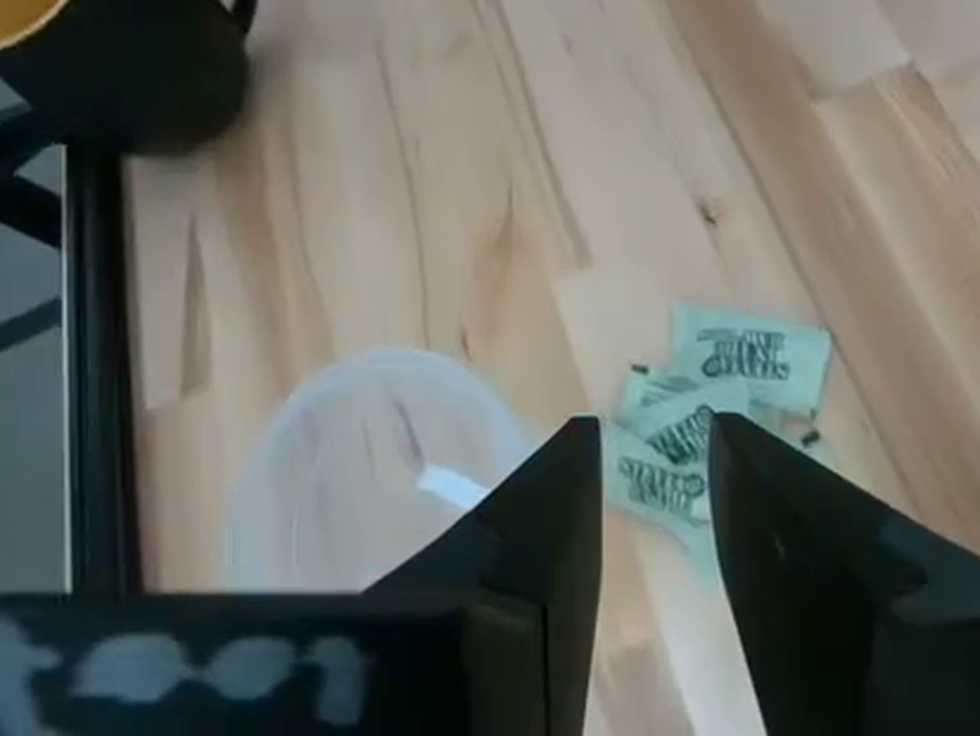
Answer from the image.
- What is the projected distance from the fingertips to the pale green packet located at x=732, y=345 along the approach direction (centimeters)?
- That'd be 18.2 centimeters.
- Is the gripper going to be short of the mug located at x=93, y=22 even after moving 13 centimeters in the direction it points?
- Yes.
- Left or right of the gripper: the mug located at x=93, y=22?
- That's left.
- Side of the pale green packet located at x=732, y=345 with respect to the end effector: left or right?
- It's right for the pale green packet located at x=732, y=345.
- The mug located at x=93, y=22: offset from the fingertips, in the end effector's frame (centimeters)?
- Measured from the fingertips in the gripper's own frame, the mug located at x=93, y=22 lies 23.7 centimeters to the left, 6.4 centimeters up and 27.1 centimeters forward.
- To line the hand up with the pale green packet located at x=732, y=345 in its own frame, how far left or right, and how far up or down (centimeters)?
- Aligning the claw with the pale green packet located at x=732, y=345 in the gripper frame takes 4.4 centimeters to the right and 5.7 centimeters down.
